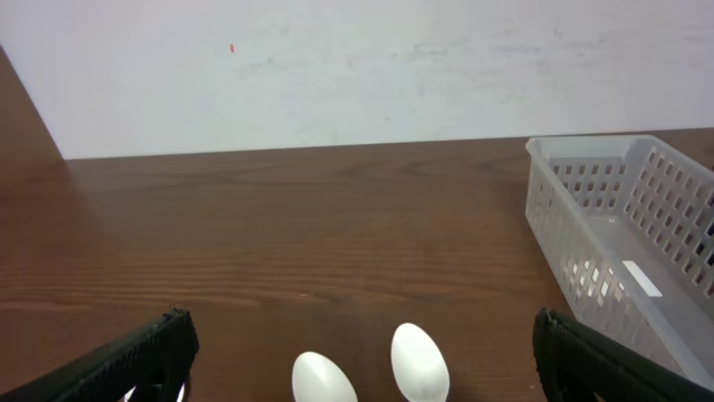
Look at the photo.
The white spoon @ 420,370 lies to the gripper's right.
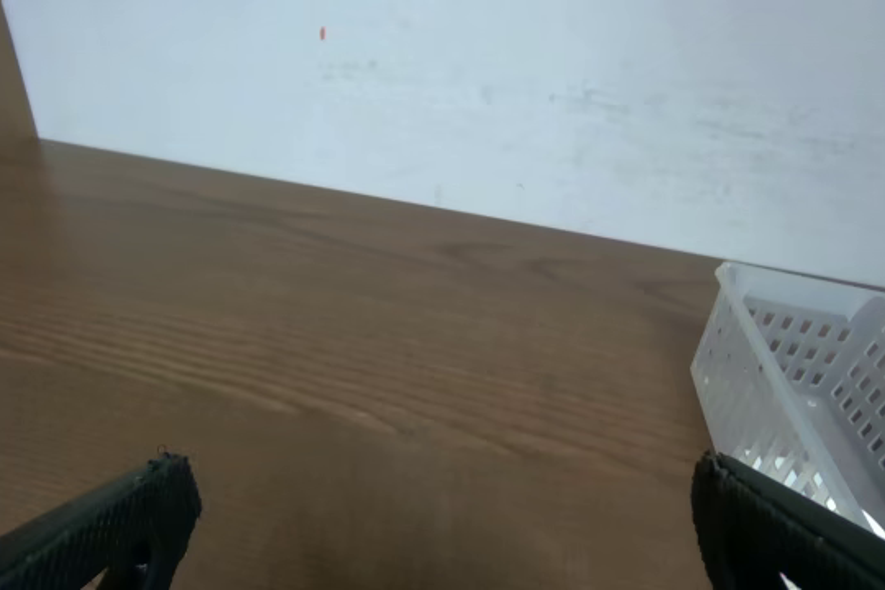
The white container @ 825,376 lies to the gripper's right.
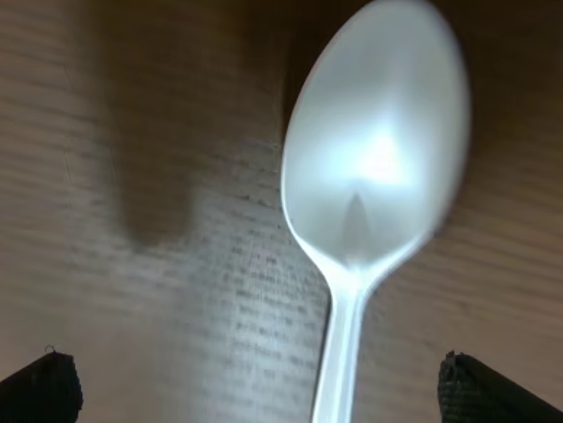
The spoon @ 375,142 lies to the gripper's right.
